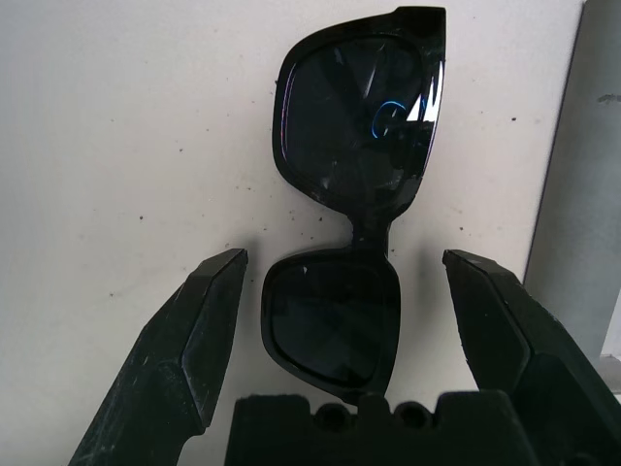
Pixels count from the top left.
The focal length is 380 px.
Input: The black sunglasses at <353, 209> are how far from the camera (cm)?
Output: ~12.6 cm
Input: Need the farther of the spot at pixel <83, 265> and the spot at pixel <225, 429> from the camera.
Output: the spot at pixel <225, 429>
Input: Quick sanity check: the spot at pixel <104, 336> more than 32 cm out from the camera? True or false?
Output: false
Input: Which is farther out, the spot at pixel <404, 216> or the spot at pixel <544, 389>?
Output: the spot at pixel <404, 216>
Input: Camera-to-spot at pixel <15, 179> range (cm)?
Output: ~12.2 cm
